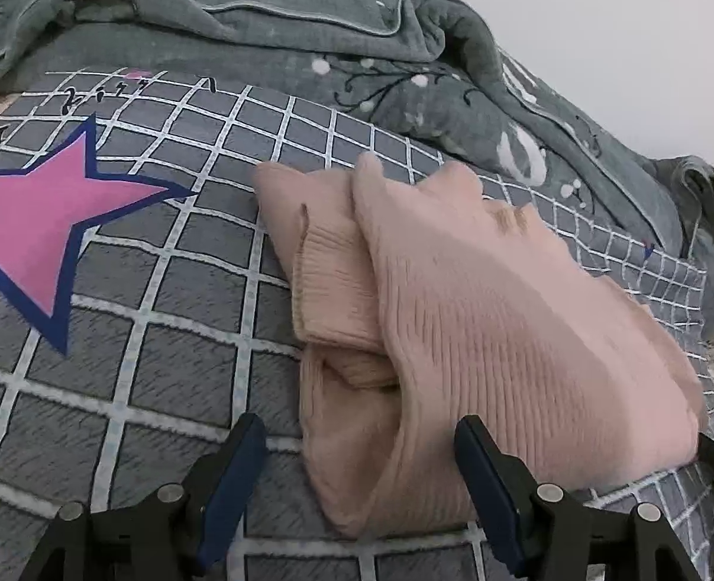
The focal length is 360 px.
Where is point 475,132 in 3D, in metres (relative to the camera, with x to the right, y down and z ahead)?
(0.138, -0.189, 0.385)

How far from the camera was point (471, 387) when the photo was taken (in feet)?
0.381

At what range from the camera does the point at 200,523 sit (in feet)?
0.197

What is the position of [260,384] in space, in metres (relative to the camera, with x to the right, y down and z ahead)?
(-0.034, 0.033, 0.122)

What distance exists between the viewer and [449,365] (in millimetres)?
118

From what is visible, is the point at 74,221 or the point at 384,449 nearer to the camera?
the point at 384,449

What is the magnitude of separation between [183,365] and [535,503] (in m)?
0.115

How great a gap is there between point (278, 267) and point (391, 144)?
229 mm

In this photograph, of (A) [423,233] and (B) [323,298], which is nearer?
(B) [323,298]

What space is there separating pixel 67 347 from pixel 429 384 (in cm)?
12.7

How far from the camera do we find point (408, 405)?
0.346 ft

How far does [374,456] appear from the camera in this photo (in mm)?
106

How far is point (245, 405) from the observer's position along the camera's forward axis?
0.113 m

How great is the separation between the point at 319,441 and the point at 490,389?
62 millimetres

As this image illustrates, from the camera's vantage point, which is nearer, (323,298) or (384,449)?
(384,449)

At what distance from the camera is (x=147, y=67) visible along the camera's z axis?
0.259m

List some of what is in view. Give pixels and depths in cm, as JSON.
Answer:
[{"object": "grid-patterned bed cover", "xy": [131, 391], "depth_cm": 9.8}, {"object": "pink ribbed knit garment", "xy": [456, 320], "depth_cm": 12.9}]

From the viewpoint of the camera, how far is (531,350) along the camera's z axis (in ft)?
0.420
